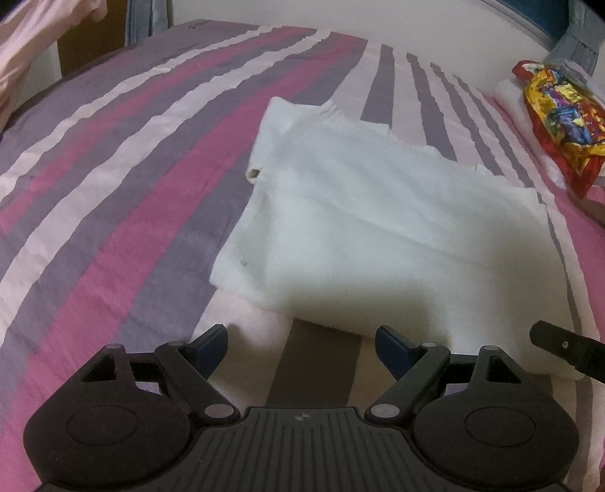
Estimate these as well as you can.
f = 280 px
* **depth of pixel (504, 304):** 21.2 cm
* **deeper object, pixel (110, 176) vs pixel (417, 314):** Pixel (110, 176)
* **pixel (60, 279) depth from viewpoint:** 16.0 cm
